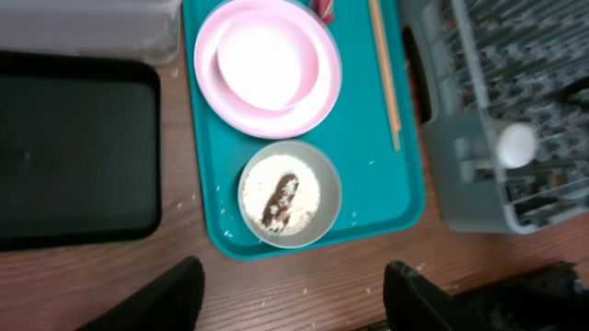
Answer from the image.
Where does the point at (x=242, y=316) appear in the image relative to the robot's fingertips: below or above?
below
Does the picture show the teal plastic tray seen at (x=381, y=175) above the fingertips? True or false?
true
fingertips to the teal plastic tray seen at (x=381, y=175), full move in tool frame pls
right: 122 millimeters; down: 127 millimeters; forward: 307 millimeters
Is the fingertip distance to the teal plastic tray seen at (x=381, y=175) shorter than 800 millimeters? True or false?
true
